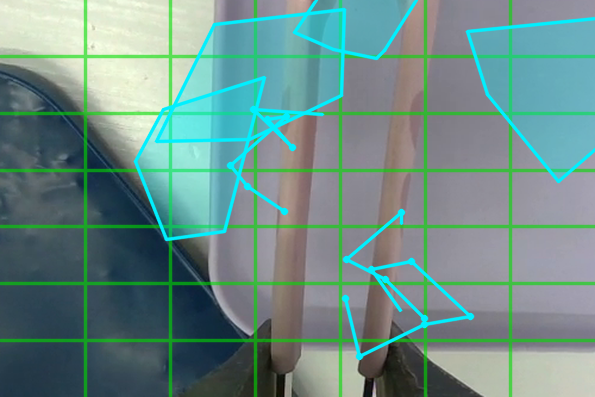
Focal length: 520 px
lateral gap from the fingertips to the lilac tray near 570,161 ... 85mm right.
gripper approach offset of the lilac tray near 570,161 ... 62mm.
